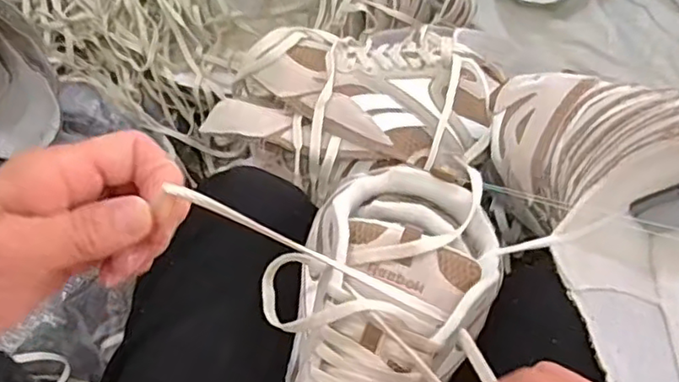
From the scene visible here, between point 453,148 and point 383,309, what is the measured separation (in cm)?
18.8

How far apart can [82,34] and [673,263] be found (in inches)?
27.67

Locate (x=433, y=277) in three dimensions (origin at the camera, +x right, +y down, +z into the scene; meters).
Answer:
(0.054, 0.050, 0.361)

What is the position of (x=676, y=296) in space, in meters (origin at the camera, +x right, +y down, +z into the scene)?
(0.211, 0.066, 0.395)

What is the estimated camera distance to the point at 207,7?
2.627 feet

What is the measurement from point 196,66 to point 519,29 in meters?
0.470

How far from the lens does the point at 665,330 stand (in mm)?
385

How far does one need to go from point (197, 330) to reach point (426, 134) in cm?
23.2

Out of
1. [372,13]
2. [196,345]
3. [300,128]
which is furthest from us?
[372,13]

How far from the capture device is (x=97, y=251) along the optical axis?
0.780ft

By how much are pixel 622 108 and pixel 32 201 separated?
39.7 centimetres

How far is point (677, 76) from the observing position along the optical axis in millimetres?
932

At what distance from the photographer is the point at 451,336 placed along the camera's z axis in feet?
1.164

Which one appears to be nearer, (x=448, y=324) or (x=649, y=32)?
(x=448, y=324)

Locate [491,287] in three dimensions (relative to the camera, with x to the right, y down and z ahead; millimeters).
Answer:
(89, 57, 369)

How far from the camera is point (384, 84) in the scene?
0.517 meters

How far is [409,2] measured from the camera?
2.496 ft

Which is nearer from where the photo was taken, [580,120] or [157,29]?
[580,120]

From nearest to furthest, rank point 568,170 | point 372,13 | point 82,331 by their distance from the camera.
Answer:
1. point 568,170
2. point 82,331
3. point 372,13

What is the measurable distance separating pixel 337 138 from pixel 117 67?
41.7cm

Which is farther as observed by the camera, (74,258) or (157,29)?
(157,29)

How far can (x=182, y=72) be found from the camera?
31.03 inches

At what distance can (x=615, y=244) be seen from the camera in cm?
40.9
